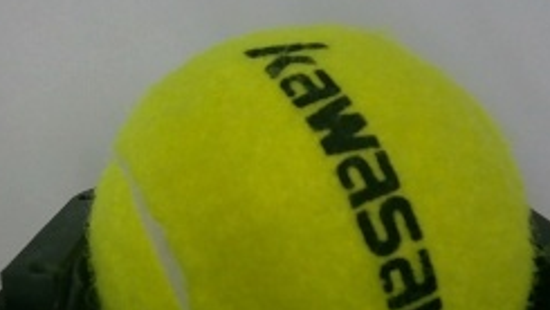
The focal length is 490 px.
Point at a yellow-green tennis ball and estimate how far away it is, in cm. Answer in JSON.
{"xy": [313, 250], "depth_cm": 5.2}
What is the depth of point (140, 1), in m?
0.142
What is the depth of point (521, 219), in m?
0.064
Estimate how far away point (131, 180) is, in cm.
6.1
